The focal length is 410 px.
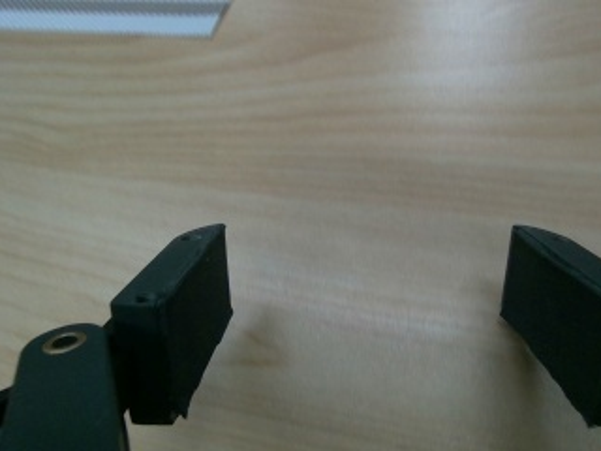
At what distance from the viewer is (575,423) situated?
3.55 inches

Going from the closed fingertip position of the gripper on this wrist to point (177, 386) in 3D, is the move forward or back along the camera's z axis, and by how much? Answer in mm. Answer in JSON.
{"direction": "back", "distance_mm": 40}

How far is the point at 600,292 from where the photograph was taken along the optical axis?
6.4cm

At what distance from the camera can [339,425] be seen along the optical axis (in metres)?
0.100

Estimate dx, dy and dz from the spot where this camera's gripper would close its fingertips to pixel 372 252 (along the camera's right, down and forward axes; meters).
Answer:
(0.004, 0.002, 0.009)

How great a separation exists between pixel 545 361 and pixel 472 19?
5.64 inches

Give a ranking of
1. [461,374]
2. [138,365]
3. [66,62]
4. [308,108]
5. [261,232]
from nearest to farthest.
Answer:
[138,365]
[461,374]
[261,232]
[308,108]
[66,62]

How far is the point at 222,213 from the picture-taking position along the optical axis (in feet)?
0.449

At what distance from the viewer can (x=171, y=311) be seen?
6.9cm

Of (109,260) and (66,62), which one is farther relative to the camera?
(66,62)

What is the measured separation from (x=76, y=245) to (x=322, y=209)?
0.269 feet

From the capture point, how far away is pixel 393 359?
0.344ft

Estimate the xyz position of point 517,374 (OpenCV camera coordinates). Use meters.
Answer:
(0.054, 0.037, 0.097)

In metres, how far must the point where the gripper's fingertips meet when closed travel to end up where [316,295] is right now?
0.020

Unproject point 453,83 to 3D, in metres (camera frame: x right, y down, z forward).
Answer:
(0.058, -0.053, 0.149)

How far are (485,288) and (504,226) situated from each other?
0.021 m

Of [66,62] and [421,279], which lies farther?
[66,62]

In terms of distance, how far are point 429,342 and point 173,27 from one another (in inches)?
6.98

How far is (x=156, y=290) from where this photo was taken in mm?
70

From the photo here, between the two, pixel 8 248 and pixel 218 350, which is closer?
pixel 218 350

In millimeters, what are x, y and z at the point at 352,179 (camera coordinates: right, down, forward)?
(17, -15, 135)

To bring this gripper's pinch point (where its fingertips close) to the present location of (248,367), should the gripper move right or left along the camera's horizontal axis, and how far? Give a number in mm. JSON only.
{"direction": "left", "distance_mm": 32}

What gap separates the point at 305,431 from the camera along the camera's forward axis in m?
0.100

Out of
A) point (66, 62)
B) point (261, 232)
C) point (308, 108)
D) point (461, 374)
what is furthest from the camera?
point (66, 62)

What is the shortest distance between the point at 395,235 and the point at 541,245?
48mm

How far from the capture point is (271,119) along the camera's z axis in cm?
15.4

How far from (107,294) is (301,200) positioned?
0.216ft
